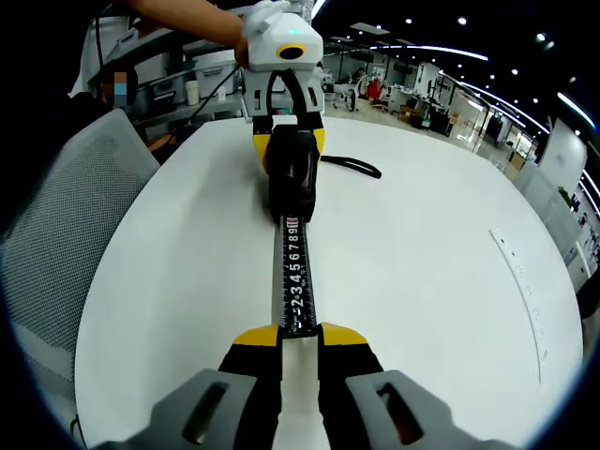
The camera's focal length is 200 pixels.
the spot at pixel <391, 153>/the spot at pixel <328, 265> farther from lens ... The spot at pixel <391, 153>
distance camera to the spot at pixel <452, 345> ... 12 cm
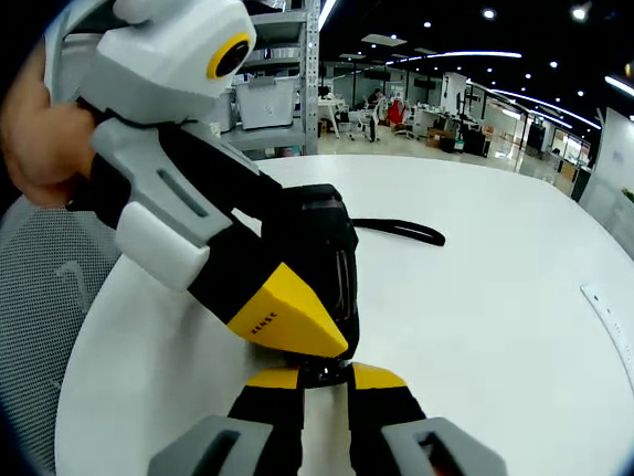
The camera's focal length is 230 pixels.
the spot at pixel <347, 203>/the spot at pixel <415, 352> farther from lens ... The spot at pixel <347, 203>
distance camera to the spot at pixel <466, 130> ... 352 cm
